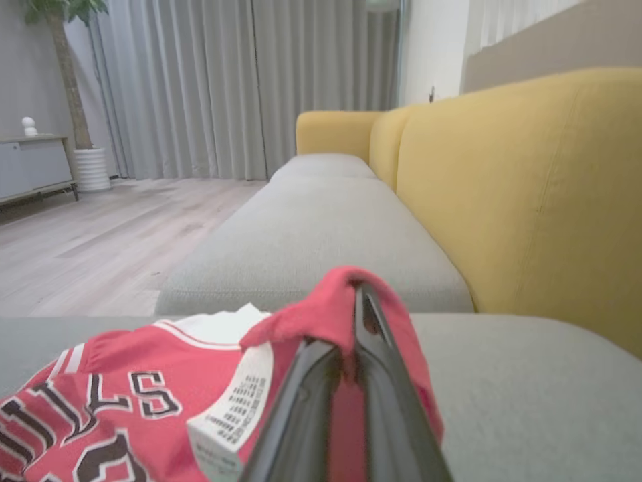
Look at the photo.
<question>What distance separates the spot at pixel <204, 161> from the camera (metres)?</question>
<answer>It's 3.62 m away.</answer>
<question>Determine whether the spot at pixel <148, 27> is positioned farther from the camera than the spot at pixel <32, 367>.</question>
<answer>Yes</answer>
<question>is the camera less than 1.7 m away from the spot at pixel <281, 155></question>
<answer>No</answer>
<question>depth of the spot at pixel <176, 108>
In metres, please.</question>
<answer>3.46 m from the camera.</answer>
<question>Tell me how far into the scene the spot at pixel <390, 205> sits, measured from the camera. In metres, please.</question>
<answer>The depth is 1.01 m.</answer>
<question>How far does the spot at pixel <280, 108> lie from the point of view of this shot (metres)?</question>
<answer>3.42 m from the camera.</answer>
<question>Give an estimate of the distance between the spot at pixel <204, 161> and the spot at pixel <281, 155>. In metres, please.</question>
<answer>approx 0.80 m</answer>
